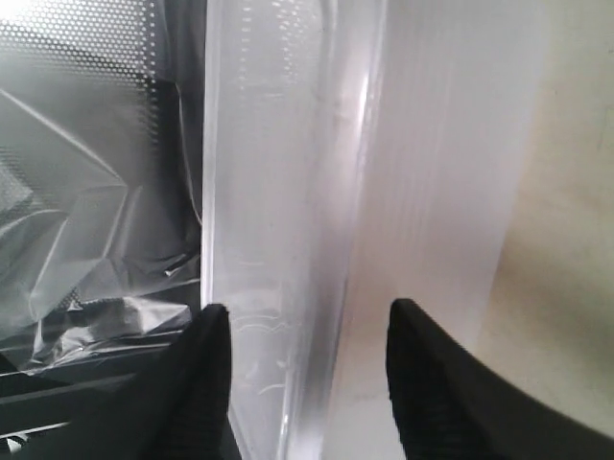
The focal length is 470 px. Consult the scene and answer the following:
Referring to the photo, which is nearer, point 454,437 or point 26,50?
point 454,437

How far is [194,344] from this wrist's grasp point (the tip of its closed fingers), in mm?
36

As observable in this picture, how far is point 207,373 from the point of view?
10.2cm

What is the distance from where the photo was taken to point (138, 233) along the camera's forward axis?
244 mm

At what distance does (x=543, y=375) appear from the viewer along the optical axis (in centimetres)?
12.7

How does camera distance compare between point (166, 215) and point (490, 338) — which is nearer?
point (490, 338)

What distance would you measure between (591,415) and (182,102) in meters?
0.20

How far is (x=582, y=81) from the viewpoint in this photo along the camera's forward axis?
0.11 metres

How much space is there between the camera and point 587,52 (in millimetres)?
109

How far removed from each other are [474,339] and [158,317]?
0.18 m

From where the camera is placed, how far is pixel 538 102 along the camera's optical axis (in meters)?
0.12

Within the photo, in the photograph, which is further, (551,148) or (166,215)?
(166,215)

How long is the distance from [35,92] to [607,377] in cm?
22.5

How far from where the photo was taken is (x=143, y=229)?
24.4 cm

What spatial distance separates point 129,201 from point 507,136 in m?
0.18

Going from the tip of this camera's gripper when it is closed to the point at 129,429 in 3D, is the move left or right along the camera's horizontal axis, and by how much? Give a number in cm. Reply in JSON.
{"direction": "left", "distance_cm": 2.6}

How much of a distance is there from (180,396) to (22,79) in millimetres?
176

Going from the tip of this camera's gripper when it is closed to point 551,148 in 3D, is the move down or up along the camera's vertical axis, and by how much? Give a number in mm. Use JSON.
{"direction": "up", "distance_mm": 49}

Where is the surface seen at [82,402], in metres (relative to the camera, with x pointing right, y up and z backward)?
(-0.127, -0.110, -0.272)

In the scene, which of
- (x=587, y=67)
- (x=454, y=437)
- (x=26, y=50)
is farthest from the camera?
(x=26, y=50)

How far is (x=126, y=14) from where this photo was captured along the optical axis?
8.25 inches

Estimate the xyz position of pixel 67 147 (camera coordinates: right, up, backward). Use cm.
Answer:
(-10.7, 2.9, -21.5)

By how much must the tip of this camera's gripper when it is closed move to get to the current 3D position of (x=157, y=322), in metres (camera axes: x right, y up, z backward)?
(-0.086, -0.031, -0.153)

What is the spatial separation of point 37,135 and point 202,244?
0.301 ft

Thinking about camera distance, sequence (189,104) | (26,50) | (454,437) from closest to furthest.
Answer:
(454,437) < (26,50) < (189,104)

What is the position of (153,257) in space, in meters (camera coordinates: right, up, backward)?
(-0.080, -0.025, -0.252)

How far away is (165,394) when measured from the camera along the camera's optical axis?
0.251ft
